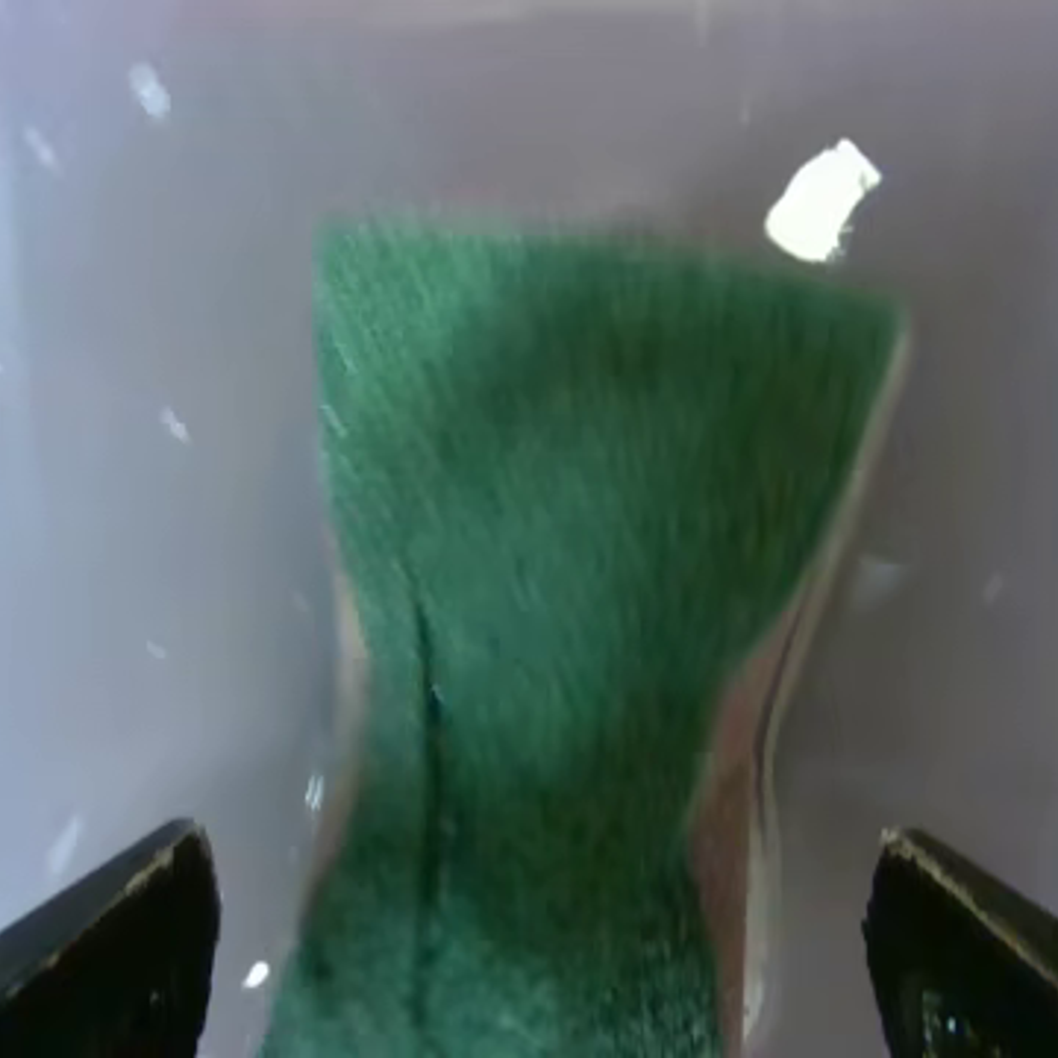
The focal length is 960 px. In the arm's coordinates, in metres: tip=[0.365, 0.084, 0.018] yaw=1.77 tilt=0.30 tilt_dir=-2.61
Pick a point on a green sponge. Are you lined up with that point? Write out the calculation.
Green sponge: at (601, 395)
Going straight down, the gripper lands at: (539, 859)
Gap right in the image ≈ 0.006 m
Gap up in the image ≈ 0.048 m
Image right, in the arm's axes = (cos(yaw), sin(yaw)) = (cos(1.77), sin(1.77)) = (-0.198, 0.980)
Image up, in the arm's axes = (-sin(yaw), cos(yaw)) = (-0.980, -0.198)
Move = gap right * image right + gap up * image up = 0.006 * (-0.198, 0.980) + 0.048 * (-0.980, -0.198) = (-0.048, -0.004) m
New position = tip + move = (0.365, 0.084) + (-0.048, -0.004) = (0.317, 0.080) m
Distance to move = sqrt((-0.048)^2 + (-0.004)^2) = 0.048 m
Lined up (within 0.02 m)? 0.048 >= 0.02, so no
